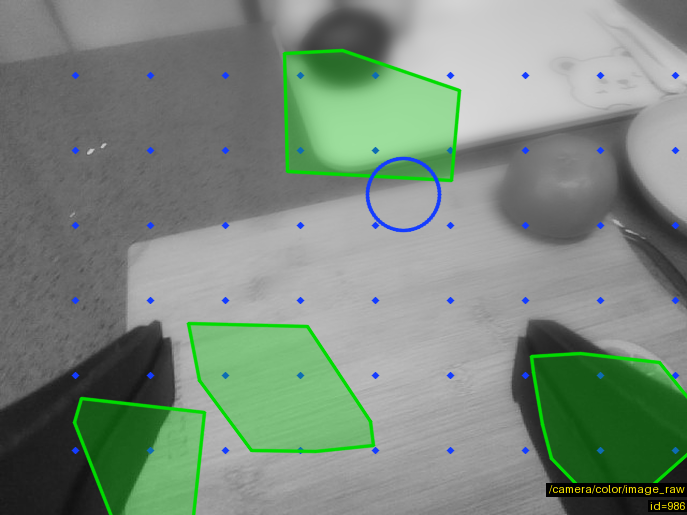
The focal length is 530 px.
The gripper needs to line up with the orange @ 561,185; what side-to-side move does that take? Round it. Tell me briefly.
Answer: For the orange @ 561,185: 14 centimeters right.
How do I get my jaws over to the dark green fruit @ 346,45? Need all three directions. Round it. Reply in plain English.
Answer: 1 centimeter right, 6 centimeters up and 41 centimeters forward in the hand's frame.
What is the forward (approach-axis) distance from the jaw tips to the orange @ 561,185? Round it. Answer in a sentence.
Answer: I'd say 22 centimeters.
